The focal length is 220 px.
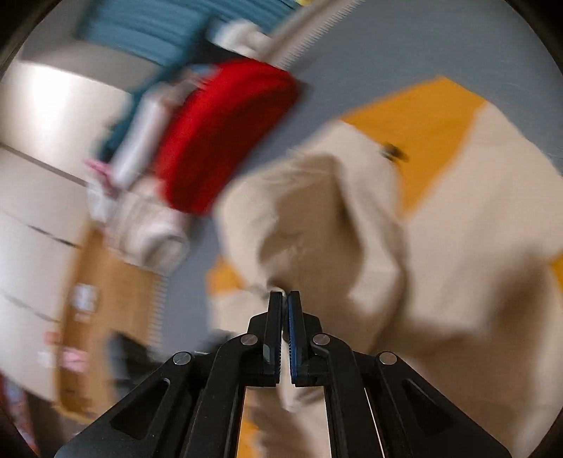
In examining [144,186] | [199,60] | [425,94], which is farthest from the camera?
[144,186]

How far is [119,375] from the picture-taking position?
120 mm

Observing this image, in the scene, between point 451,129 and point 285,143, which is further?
point 285,143

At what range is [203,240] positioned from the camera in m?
0.747

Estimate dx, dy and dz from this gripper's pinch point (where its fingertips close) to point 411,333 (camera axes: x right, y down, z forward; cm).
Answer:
(11.7, 5.0, 3.0)

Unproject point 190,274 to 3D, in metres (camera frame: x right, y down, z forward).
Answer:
(-0.346, 0.135, 0.758)

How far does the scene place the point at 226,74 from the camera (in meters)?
0.475

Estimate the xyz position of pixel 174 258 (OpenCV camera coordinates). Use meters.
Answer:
(-0.511, 0.095, 0.936)

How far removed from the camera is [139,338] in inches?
33.86

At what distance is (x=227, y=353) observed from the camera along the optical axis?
7.0cm

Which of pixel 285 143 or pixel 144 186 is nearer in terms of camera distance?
pixel 285 143

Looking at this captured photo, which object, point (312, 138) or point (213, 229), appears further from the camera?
point (213, 229)

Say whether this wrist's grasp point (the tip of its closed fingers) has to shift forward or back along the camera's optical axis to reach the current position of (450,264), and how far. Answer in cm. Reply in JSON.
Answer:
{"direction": "forward", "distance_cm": 2.3}

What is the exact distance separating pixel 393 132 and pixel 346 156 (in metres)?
0.080

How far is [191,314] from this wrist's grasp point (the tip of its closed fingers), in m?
0.612

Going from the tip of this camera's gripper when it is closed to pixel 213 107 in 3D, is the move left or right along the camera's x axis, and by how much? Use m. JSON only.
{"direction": "left", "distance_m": 0.175}

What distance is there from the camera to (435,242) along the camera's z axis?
17.1 centimetres

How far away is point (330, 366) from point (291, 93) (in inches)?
23.71

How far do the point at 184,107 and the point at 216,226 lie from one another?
0.410 meters

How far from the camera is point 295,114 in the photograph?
0.517 m

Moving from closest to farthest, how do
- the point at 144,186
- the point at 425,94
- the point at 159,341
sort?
the point at 425,94 < the point at 144,186 < the point at 159,341

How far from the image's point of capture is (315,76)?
506 mm

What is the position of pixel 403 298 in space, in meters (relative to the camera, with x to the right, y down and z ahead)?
(0.116, 0.057, 0.178)

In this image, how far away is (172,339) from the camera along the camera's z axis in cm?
72.2

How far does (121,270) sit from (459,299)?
4.417 ft

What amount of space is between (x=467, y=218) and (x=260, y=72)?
0.544 m

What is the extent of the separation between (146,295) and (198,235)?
570mm
